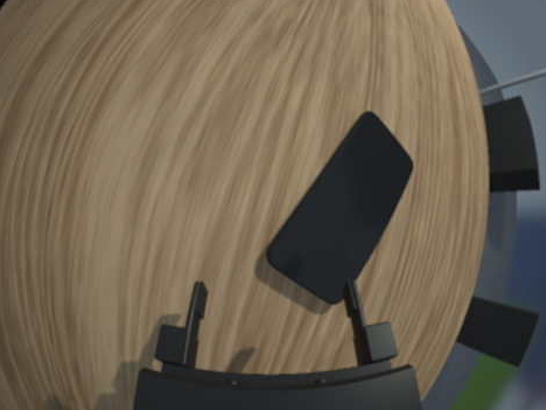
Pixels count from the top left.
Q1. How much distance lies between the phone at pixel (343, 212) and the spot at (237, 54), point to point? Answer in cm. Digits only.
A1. 15.2

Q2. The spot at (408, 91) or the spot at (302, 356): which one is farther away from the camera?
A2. spot at (408, 91)

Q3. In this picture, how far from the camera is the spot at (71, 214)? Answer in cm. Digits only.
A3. 10.7

